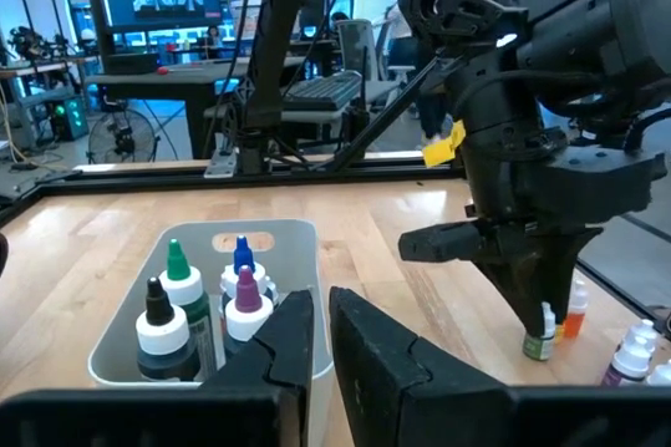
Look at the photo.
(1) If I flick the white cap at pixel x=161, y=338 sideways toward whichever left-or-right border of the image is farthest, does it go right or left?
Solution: Right.
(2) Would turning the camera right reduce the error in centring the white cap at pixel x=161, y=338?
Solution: No.
